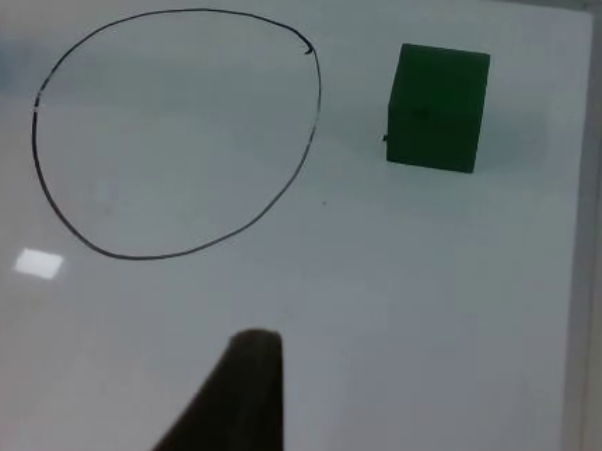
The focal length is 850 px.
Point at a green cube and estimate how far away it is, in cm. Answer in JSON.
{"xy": [436, 107], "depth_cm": 44.5}
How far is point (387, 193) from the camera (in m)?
0.470
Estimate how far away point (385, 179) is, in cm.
47.7
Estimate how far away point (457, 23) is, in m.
0.561
